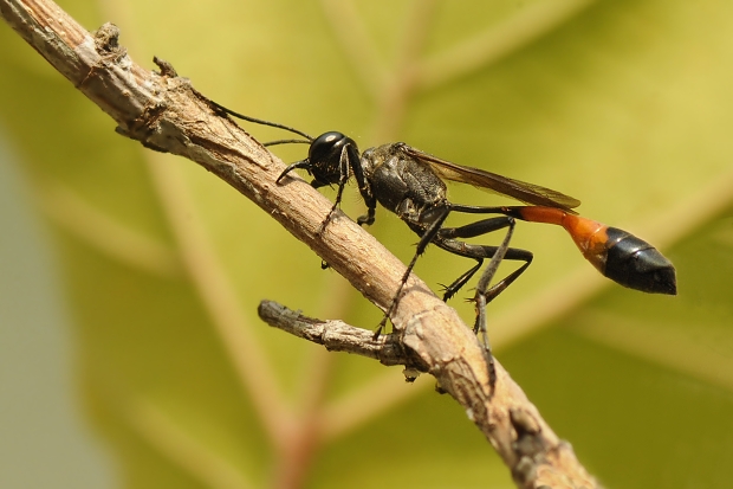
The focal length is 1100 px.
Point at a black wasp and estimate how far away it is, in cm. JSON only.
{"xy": [430, 211], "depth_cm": 5.7}
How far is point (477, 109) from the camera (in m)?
0.07
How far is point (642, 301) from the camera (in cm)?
6.5
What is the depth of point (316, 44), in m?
0.07
